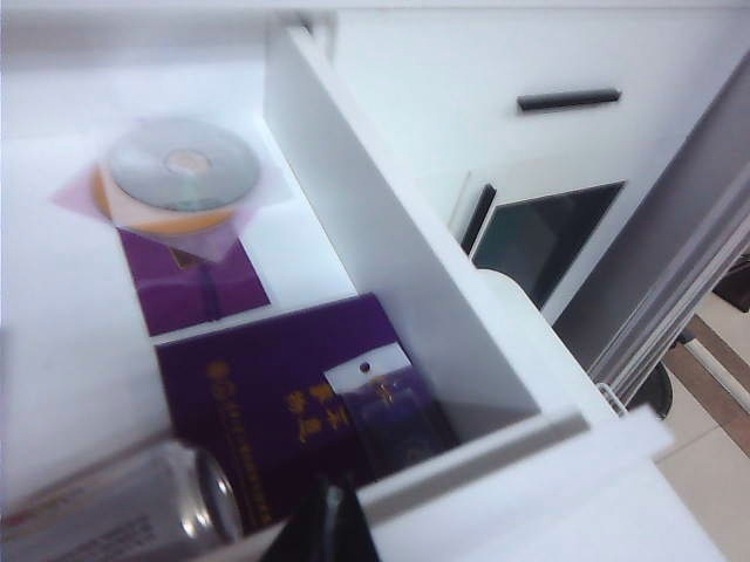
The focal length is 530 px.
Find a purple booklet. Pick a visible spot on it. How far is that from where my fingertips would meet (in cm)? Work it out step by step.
Where the fingertips would meet: at (333, 495), depth ≈ 9.5 cm
Purple booklet: at (185, 289), depth ≈ 38.6 cm
Forward = object depth - fingertip depth = 38.6 - 9.5 = 29.1 cm
Right of the fingertips ≈ -13.5 cm
Down from the fingertips ≈ -3.3 cm
Distance = √(forward² + right² + down²) = √(29.1² + (-13.5)² + (-3.3)²) = 32.2 cm
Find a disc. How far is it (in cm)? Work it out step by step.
Location: (176, 164)
Edge pixels: (182, 120), (182, 211)
Apparent span = 211 - 120 = 91 px
True span ≈ 7.7 cm
Distance = focal length × true span / apparent span = 530 × 7.7 / 91 = 44.8 cm
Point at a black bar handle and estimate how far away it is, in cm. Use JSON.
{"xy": [558, 100], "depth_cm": 60.5}
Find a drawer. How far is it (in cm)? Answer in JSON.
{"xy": [353, 231], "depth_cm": 39.8}
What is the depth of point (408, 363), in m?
0.345
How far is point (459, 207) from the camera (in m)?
0.696
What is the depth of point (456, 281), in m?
0.289
